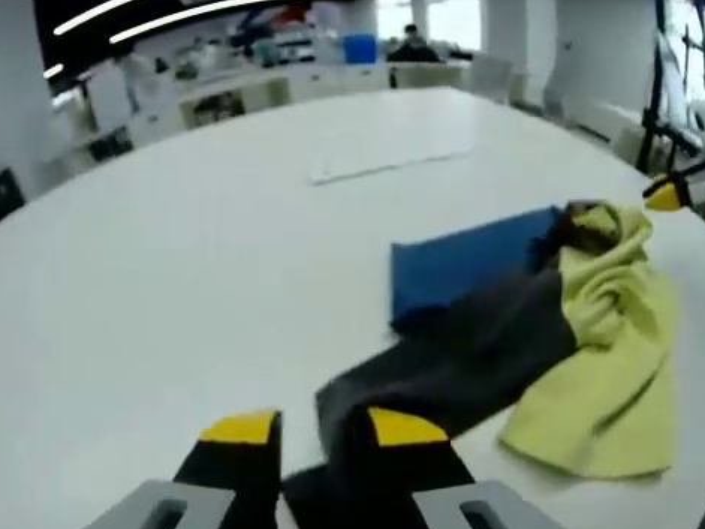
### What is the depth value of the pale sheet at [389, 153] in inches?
19.7 inches.

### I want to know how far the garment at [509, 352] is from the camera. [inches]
7.6 inches.

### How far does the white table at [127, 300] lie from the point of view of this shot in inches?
10.5 inches.

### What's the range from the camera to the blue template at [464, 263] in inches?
10.7 inches.

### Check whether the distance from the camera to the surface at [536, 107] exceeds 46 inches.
Yes.

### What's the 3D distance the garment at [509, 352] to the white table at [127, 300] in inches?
13.6 inches.

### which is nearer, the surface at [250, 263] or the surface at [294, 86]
The surface at [250, 263].

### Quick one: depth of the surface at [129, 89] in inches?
59.6 inches.

